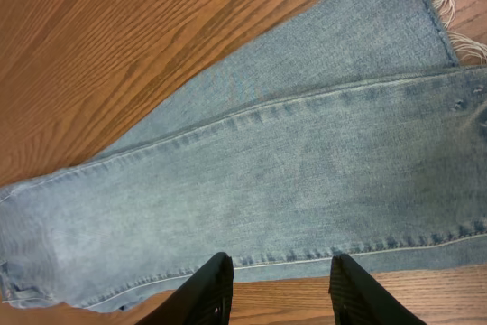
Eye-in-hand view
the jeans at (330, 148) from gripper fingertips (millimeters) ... 140
